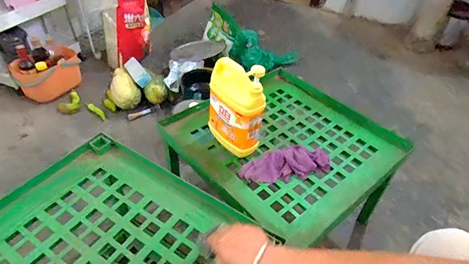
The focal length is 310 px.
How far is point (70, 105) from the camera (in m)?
1.39
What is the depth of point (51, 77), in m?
1.34
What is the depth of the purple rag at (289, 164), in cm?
77.0
